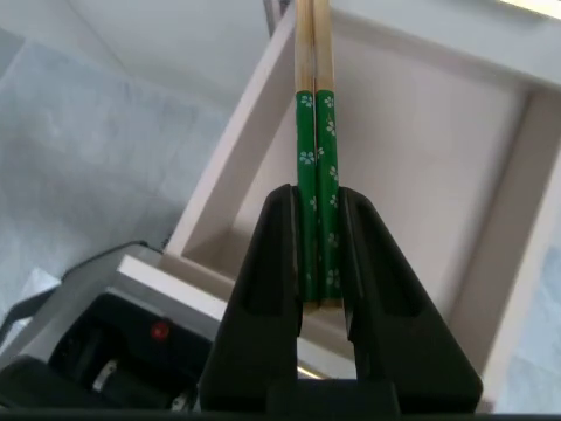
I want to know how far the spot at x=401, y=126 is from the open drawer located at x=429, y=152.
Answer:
Around 5.6 centimetres, point to point.
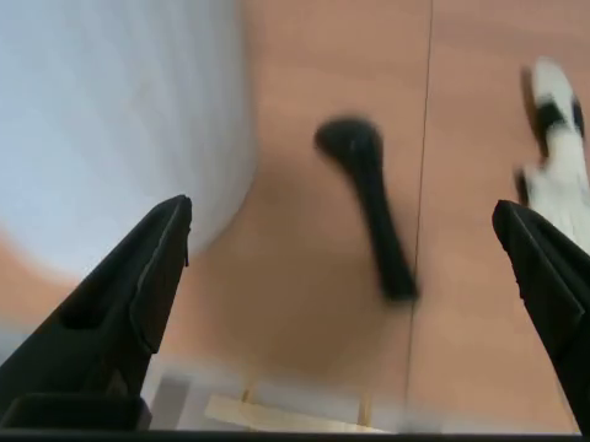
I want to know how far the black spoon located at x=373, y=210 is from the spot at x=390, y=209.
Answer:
Around 1.4 centimetres, point to point.
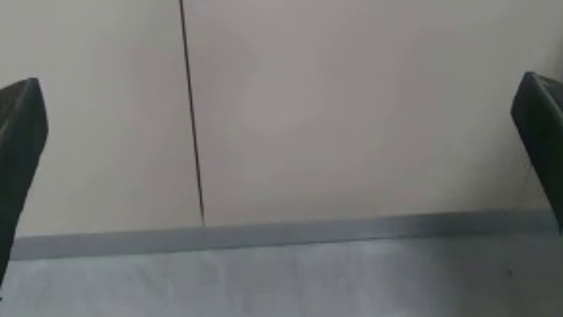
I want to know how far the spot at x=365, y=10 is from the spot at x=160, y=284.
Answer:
Around 47.8 centimetres, point to point.
